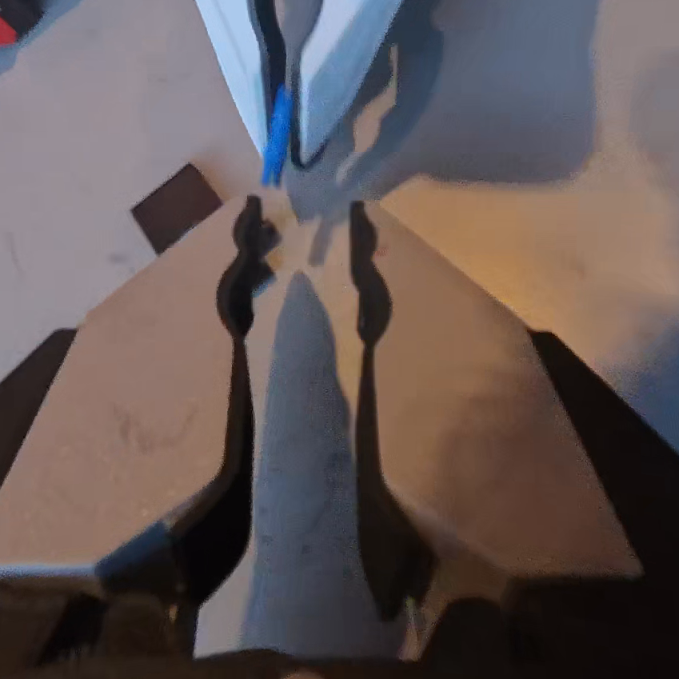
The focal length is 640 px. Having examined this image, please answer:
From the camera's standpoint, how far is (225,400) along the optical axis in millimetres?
83

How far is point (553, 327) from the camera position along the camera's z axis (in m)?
0.15

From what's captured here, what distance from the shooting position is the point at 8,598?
2.51 inches

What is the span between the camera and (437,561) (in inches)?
2.80

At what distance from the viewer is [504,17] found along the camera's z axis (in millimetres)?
179

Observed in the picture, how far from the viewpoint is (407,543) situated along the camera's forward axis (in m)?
0.07

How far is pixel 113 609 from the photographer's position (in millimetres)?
63

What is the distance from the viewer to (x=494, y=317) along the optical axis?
9.8 centimetres

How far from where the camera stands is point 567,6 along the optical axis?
6.89 inches
